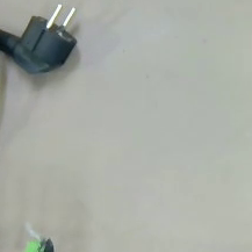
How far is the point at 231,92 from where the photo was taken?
30.2 centimetres

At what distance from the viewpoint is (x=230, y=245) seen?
0.948 feet

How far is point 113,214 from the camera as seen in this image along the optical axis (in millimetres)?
298

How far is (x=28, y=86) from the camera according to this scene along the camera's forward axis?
314 millimetres

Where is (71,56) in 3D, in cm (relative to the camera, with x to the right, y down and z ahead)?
(-4.2, -5.2, 31.4)

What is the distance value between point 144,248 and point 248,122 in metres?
0.118

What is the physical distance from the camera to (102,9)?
316mm

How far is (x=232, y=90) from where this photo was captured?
0.992 ft

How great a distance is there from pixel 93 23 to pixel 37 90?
0.215ft

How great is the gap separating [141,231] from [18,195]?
0.095 m

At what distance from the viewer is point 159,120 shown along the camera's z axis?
0.303 metres

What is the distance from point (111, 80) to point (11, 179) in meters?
0.105

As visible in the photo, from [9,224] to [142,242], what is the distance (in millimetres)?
100

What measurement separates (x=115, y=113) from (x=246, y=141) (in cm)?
9.8

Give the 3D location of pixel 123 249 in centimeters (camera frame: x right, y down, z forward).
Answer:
(-0.3, 8.8, 29.5)

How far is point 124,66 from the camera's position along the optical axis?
0.310m

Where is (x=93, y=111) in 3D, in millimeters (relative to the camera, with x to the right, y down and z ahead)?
(-24, -10, 308)

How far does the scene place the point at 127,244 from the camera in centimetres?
29.5
